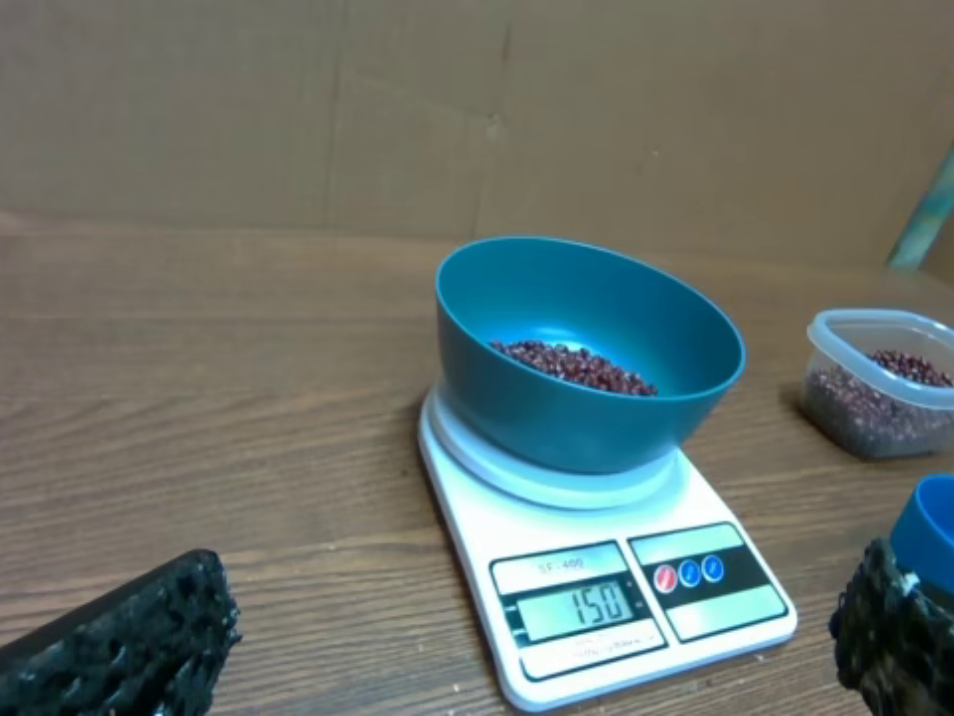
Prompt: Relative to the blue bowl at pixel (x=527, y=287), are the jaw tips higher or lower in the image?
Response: Lower

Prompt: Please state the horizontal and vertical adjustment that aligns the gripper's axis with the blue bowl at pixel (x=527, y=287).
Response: 0.5 in to the left, 2.7 in down

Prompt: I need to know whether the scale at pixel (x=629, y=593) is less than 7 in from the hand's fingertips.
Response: No

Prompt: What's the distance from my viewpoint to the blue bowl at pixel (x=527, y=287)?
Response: 16.2 in

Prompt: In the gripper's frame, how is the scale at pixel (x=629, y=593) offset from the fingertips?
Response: 1.5 in to the right, 6.1 in down, 5.8 in forward

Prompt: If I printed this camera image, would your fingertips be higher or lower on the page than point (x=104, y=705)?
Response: Higher

